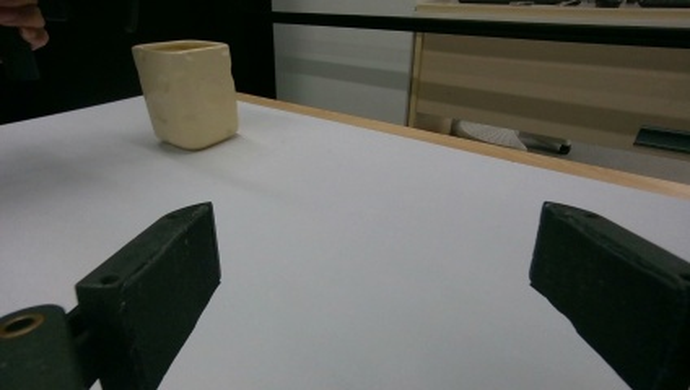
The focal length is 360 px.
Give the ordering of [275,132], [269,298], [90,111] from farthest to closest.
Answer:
[90,111]
[275,132]
[269,298]

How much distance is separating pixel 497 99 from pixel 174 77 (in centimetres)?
129.3

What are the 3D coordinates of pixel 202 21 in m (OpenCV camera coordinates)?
(-0.445, -0.544, 1.105)

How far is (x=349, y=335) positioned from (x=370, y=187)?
0.169 m

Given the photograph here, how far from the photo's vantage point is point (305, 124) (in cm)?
49.2

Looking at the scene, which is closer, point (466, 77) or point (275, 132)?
point (275, 132)

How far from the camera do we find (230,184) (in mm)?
341

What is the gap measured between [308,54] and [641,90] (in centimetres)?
132.0

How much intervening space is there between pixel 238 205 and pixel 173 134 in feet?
0.518

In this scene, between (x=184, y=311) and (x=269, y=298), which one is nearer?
(x=184, y=311)

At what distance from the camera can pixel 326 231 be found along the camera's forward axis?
0.901 feet

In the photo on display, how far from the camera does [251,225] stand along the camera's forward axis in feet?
0.924

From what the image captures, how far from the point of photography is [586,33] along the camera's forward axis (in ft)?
2.878

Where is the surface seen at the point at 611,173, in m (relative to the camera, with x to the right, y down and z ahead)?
(0.309, -0.025, 0.407)

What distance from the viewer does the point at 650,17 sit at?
3.003 feet

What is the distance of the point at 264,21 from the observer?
4.395 ft

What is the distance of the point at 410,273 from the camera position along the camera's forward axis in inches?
9.16
